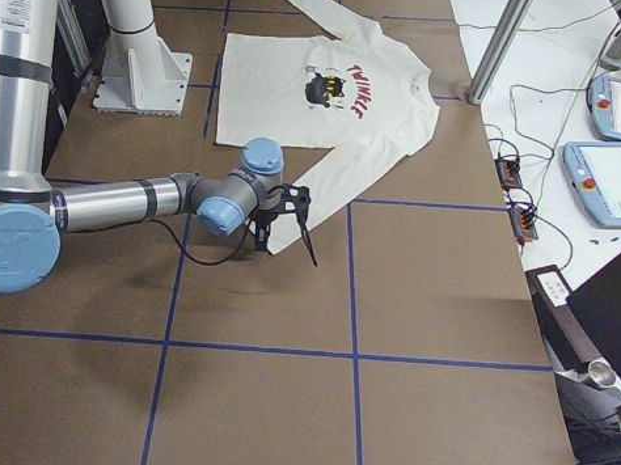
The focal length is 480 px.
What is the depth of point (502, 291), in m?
1.09
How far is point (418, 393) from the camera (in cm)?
96.4
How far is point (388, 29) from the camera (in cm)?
164.6
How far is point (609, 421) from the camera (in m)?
0.99
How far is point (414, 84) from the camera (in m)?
1.48
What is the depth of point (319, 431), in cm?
92.3
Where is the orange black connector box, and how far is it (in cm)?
(507, 169), 138.0 cm
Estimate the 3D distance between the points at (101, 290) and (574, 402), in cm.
104.3
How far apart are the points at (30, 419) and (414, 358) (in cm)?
77.3
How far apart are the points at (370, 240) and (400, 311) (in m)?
0.18
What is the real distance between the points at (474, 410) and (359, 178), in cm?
59.5
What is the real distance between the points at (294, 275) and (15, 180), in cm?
67.9
